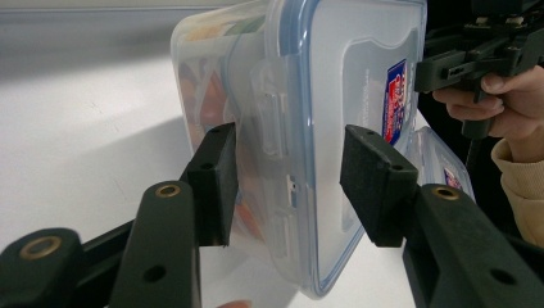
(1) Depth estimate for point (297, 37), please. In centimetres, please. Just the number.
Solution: 9.1
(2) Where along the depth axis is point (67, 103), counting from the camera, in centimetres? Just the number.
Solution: 13.7
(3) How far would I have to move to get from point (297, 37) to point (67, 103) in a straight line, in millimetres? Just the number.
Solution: 120
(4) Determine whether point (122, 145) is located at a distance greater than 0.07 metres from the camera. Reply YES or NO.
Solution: YES
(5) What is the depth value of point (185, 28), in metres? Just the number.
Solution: 0.133
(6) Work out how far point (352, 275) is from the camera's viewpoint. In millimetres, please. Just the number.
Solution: 209
